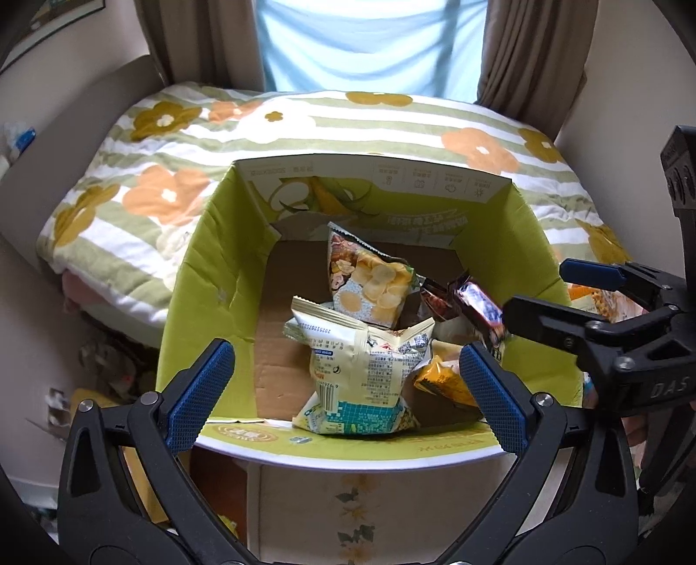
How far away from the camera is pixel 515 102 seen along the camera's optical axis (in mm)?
926

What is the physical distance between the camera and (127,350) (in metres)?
0.79

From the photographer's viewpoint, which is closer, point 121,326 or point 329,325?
point 329,325

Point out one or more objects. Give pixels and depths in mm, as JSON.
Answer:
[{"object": "box", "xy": [209, 261], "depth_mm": 203}]

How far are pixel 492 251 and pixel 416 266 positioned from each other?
93 millimetres

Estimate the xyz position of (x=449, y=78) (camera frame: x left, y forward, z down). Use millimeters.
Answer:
(-497, 1004, -932)

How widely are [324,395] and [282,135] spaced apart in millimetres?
779

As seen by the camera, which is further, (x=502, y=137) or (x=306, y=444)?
(x=502, y=137)

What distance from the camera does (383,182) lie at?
0.846ft

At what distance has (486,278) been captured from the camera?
278mm

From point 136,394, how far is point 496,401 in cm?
117.5

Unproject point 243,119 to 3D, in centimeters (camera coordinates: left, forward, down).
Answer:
(37.5, 80.9, -53.5)

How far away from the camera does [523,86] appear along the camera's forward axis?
0.84 meters

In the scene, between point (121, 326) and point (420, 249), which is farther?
point (121, 326)

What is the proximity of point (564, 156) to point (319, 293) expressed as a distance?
141.0 centimetres

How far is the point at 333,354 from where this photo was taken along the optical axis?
17.1 centimetres

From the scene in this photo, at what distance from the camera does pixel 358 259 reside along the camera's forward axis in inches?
9.14

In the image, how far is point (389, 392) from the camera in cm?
16.7
